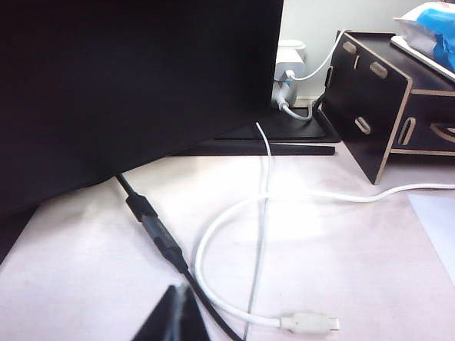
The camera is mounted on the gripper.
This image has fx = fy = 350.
Determine if the blue pack at [438, 21] is positioned left of the end effector.
A. Yes
B. No

B

Guess how far the blue pack at [438, 21] is from the lens.
A. 35.5 centimetres
B. 12.1 centimetres
C. 20.7 centimetres

A

How far above or below the gripper's pointing line does the blue pack at [438, 21] sit in the in-hand camera?
A. up: 2.8 centimetres
B. down: 2.8 centimetres

A

